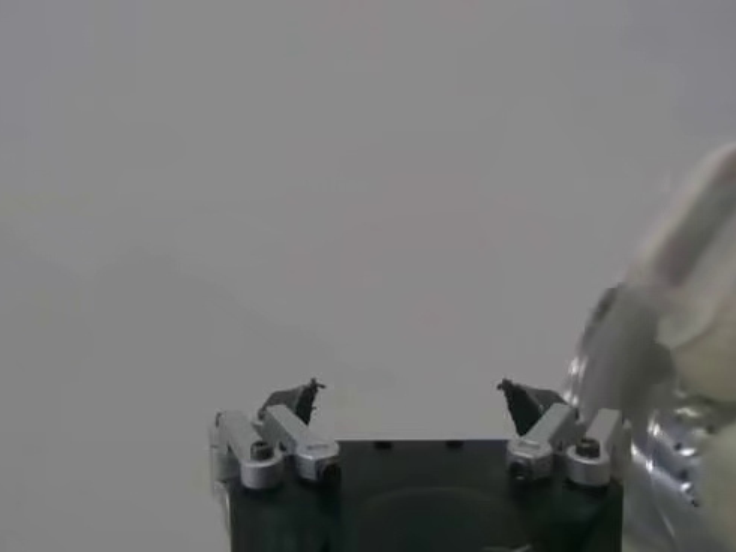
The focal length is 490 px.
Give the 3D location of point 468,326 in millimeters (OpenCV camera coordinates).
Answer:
(115, 57, 561)

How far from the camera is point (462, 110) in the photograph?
0.562m

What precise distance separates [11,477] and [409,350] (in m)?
0.469

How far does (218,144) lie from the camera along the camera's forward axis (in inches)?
22.04

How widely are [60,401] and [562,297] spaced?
22.99 inches

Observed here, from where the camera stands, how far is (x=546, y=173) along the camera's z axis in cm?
56.7

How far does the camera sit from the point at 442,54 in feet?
1.845

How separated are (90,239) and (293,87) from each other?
28.4 cm

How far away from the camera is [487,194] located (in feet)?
1.851

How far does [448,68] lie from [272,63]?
7.93 inches

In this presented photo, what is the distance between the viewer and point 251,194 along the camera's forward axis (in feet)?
1.833

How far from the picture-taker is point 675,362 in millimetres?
315

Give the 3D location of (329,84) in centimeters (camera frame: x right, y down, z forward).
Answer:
(-4.4, -21.6, 56.1)

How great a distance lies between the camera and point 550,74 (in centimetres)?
56.5

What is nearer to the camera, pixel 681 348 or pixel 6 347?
pixel 681 348

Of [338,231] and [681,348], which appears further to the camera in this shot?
[338,231]

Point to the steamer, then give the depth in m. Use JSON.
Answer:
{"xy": [607, 360], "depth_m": 0.333}
